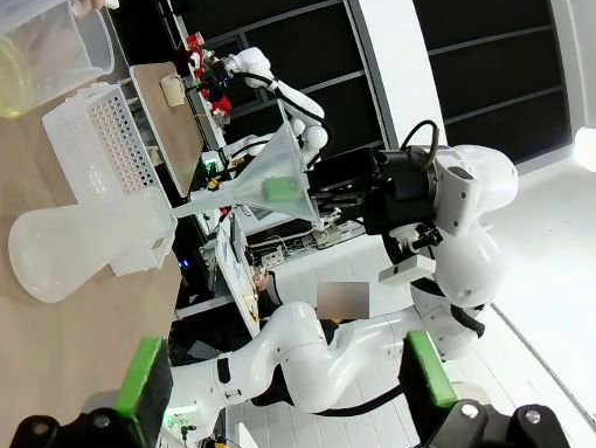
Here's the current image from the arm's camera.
Depth order question: does the spot at (297, 20) come after the spot at (583, 143) going away from the camera? Answer in JSON.
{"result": true}
Which object lies further away from the lens, the spot at (133, 71) or the spot at (256, 0)? Answer in JSON.
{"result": "spot at (256, 0)"}
What distance is the spot at (390, 39) from the camera at? [m] Answer in JSON.
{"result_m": 4.00}
Work out how far the spot at (221, 128) is from the camera's viewpoint. [m] Answer in JSON.
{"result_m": 3.83}
please estimate depth for the spot at (293, 56)
[m] Answer in JSON.
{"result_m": 4.18}
Can you measure the spot at (293, 56) to the spot at (390, 39)? [m] Answer in JSON.
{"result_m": 1.02}
How far from the spot at (583, 143) is the spot at (133, 71)? [m] Answer in JSON.
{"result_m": 2.96}
Could you work out the distance between the spot at (297, 20) and the spot at (221, 128)? [m] Answer in JSON.
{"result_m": 1.40}
